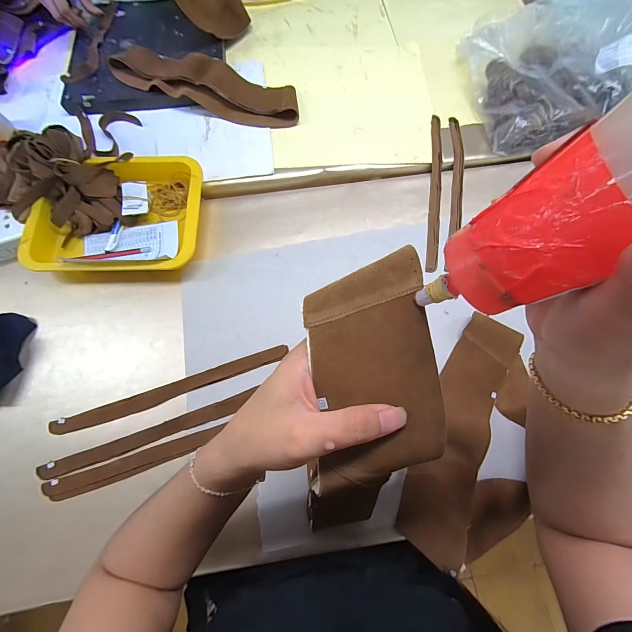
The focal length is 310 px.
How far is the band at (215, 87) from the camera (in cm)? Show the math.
Endpoints: (114, 54), (299, 119)
Actual size ≈ 36.1 cm
Apparent size = √((299 − 114)² + (119 − 54)²) = 196 px
Distance = focal length × actual size / apparent size = 310 × 36.1 / 196 = 57.1 cm
